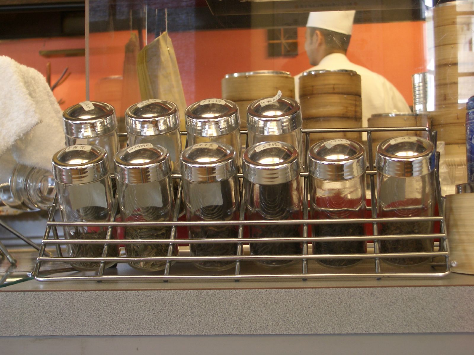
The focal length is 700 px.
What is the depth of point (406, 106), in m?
1.792
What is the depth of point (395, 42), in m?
1.744
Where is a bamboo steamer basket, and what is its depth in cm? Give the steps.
Pixel: (255, 88)
Opposite edges: (222, 96), (294, 79)
Size in pixels = √((294 - 222)² + (96 - 79)²) = 74 px
Actual size ≈ 17.1 cm
Distance from the camera = focal length · actual size / size in pixels = 700 · 17.1 / 74 = 161.8 cm
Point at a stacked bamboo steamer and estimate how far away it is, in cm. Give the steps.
Pixel: (331, 103)
Opposite edges: (320, 70), (343, 137)
Size in pixels = √((343 - 320)² + (137 - 70)²) = 71 px
Actual size ≈ 16.4 cm
Distance from the camera = focal length · actual size / size in pixels = 700 · 16.4 / 71 = 161.7 cm
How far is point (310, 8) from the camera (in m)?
1.682
